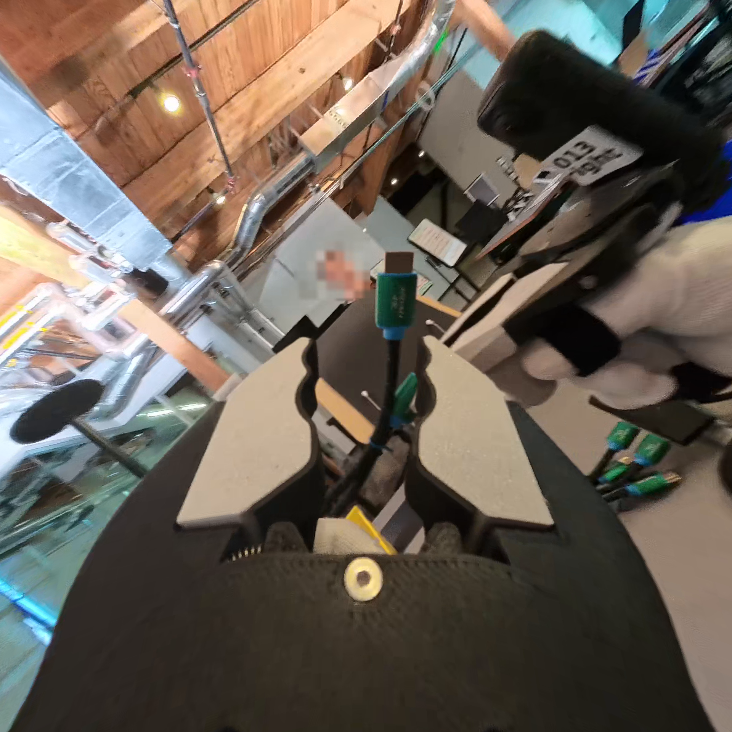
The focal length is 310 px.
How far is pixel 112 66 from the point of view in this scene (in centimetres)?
206.0

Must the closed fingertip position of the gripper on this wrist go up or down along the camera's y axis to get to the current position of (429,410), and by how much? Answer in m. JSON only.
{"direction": "down", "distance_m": 0.024}

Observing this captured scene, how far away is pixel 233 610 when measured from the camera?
0.045m

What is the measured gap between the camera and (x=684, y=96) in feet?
9.301

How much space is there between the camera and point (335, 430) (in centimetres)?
420.1

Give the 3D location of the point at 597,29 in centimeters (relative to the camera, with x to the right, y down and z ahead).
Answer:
(349.4, -508.1, 463.3)

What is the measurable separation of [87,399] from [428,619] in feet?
7.178

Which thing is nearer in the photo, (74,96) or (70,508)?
(74,96)

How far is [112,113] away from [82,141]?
0.982 feet

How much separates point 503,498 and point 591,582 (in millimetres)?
18

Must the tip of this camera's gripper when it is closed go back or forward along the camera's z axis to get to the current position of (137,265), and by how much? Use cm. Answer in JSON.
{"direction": "forward", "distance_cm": 216.2}

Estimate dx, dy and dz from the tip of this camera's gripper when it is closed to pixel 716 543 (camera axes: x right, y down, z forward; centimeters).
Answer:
(28.0, 15.2, 10.3)

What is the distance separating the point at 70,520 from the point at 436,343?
714.1cm

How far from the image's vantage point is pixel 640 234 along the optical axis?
4.99 inches

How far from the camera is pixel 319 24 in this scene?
3129mm

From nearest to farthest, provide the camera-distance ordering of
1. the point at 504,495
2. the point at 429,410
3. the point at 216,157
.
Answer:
the point at 504,495, the point at 429,410, the point at 216,157

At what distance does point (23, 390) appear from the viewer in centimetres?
242.3

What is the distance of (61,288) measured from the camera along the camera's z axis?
2441 millimetres

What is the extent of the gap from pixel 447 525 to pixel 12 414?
359.3 centimetres

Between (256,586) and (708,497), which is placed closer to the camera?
(256,586)

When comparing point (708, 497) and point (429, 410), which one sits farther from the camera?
point (708, 497)

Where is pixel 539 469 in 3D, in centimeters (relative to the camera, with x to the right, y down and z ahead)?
(4.0, 2.4, 7.1)

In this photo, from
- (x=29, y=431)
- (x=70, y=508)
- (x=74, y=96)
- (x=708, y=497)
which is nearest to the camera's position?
(x=708, y=497)

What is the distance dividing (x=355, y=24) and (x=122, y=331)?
395.0 centimetres

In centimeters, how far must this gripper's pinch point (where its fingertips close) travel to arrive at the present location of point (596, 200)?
14.2

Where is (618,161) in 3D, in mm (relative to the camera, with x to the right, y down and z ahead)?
(124, -100, 151)

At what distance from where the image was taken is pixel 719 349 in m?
0.150
